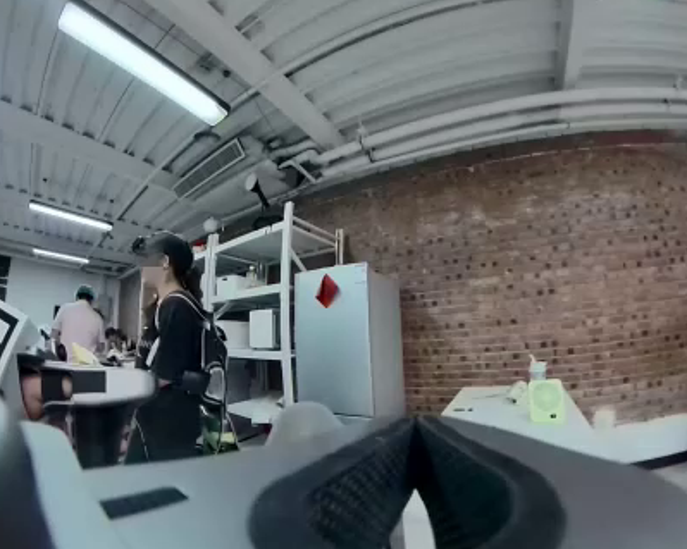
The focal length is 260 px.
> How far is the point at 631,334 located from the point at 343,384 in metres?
Straight line: 1.89 metres.
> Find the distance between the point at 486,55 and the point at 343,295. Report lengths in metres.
Straight line: 1.92 metres.
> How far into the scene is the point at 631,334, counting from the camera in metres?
The camera is 1.00 metres from the point at 631,334.
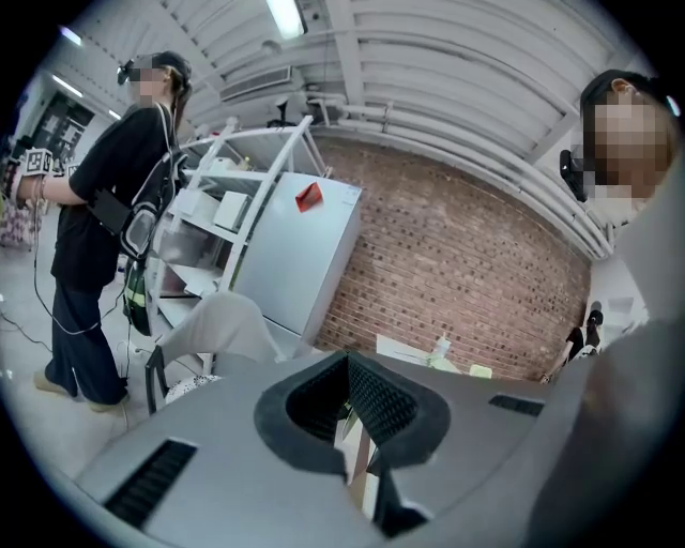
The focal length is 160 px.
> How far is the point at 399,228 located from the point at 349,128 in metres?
Straight line: 1.19 metres.
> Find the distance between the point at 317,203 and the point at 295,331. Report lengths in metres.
Straight line: 0.70 metres.
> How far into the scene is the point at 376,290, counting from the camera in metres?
The camera is 1.38 metres from the point at 376,290.
